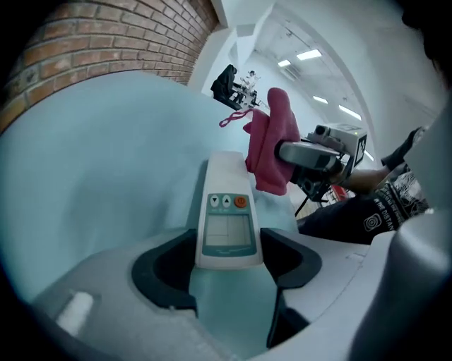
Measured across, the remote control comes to 2.0 inches.
